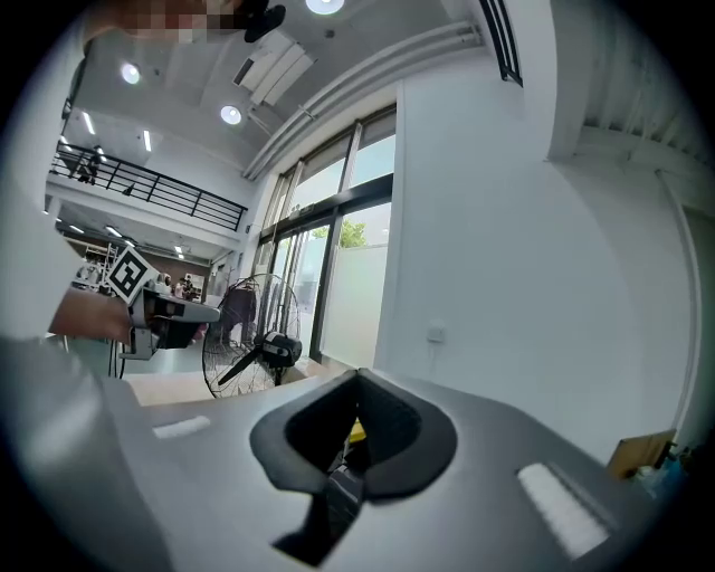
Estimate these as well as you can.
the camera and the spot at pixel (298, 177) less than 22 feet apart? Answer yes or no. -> Yes
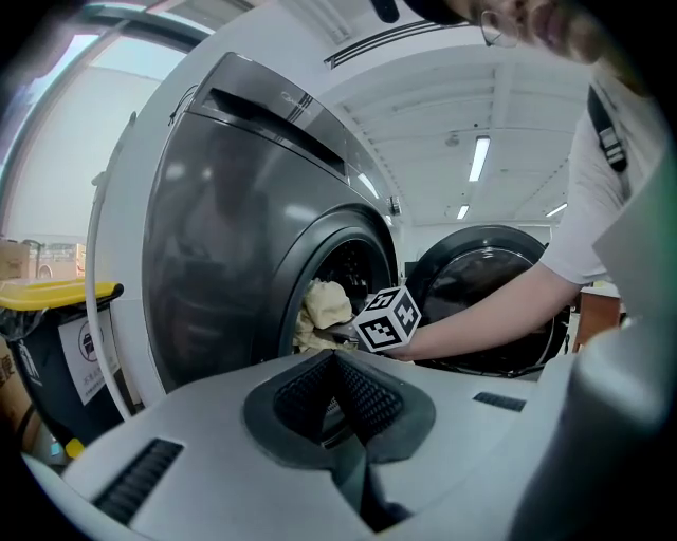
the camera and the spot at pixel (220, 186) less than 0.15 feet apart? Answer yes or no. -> No
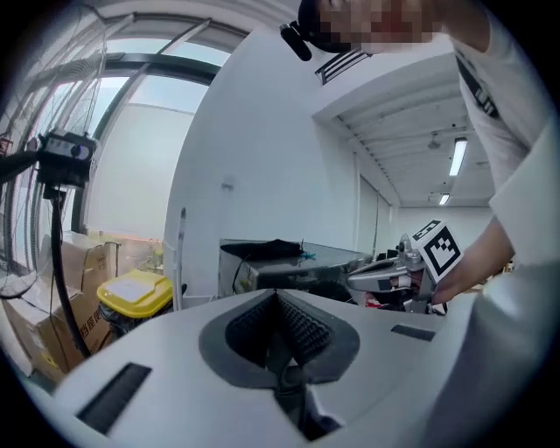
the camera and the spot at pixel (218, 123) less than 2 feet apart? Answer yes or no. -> No
